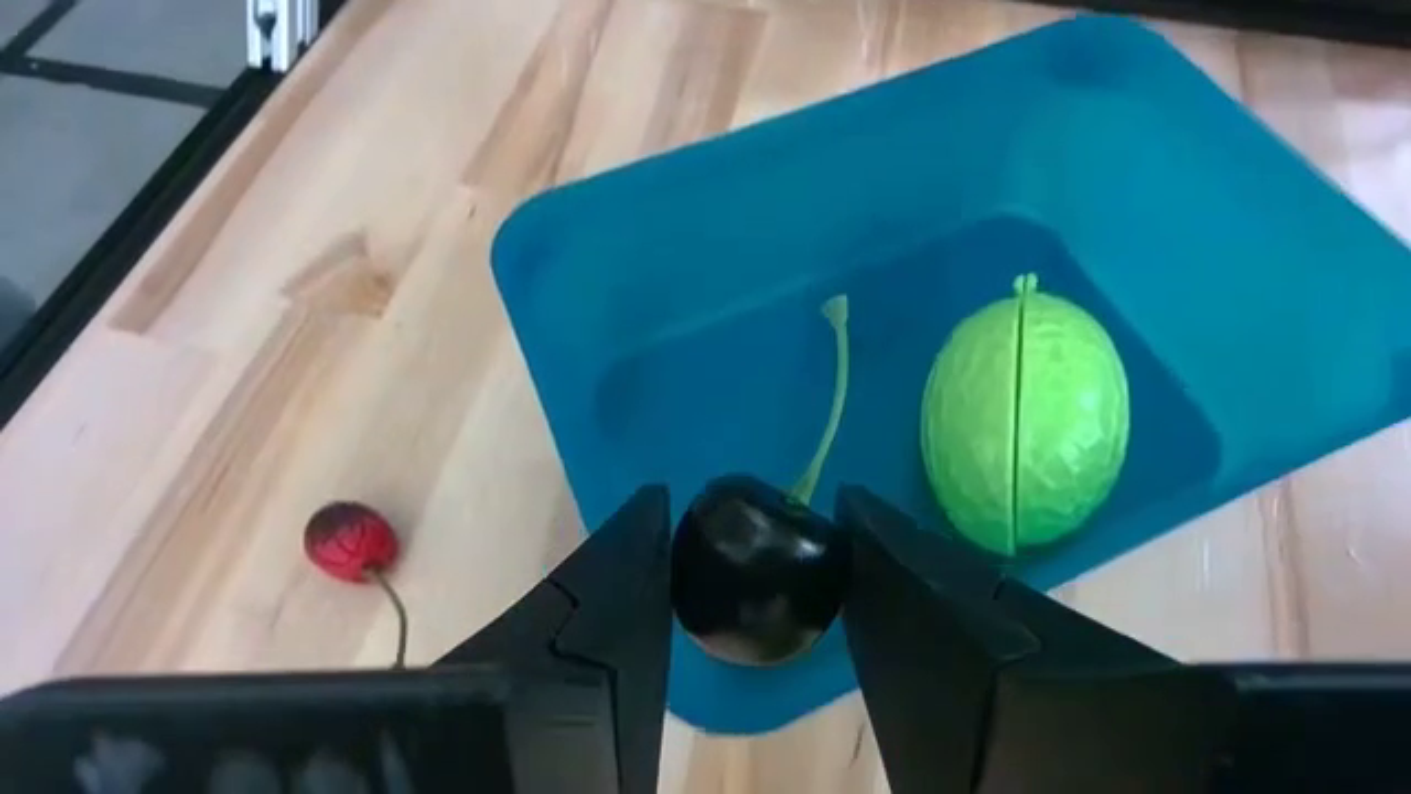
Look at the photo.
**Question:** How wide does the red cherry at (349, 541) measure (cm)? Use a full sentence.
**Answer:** To fit around the red cherry at (349, 541), the fingers should spread 2.4 cm.

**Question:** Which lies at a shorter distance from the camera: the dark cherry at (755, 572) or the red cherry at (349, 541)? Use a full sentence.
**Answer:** Comparing how far the dark cherry at (755, 572) and the red cherry at (349, 541) are from the camera, the nearer is the dark cherry.

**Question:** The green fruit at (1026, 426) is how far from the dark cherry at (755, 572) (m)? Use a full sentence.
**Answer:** The direct distance between the dark cherry at (755, 572) and the green fruit at (1026, 426) works out to 0.098 m.

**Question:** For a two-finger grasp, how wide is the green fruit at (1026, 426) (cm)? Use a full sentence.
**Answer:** The physical width of the green fruit at (1026, 426) comes out to 5.7 cm.

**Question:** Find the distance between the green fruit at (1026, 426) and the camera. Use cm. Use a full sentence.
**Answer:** The green fruit at (1026, 426) lies at roughly 16.2 cm from the camera.

